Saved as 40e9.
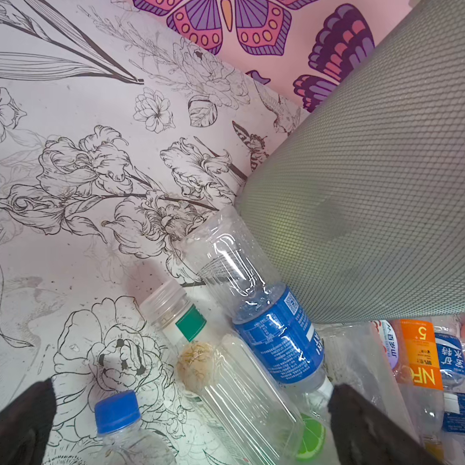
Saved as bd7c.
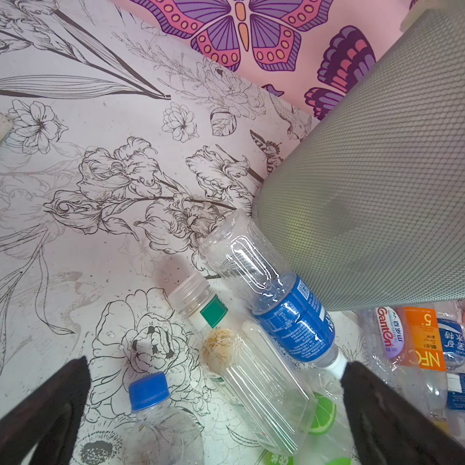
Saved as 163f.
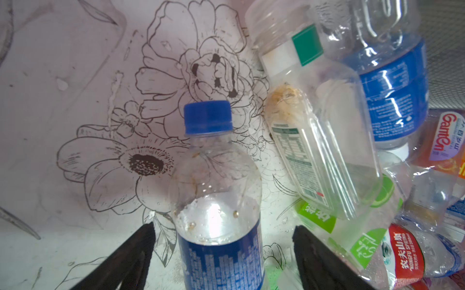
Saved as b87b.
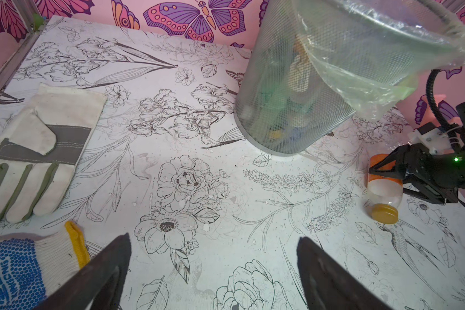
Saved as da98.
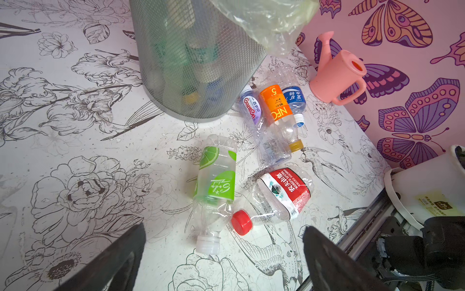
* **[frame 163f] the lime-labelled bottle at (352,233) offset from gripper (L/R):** Right: 10.9 cm
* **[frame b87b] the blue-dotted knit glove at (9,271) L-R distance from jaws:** Left: 25.8 cm
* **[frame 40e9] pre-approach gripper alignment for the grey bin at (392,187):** Right: 13.6 cm, up: 3.0 cm
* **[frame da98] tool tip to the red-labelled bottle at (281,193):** 22.9 cm
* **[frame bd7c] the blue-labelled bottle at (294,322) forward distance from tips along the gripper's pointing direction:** 13.5 cm
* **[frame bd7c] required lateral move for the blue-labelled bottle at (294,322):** Right
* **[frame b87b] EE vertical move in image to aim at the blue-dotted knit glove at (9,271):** Down
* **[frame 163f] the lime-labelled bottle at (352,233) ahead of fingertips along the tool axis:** 2.8 cm
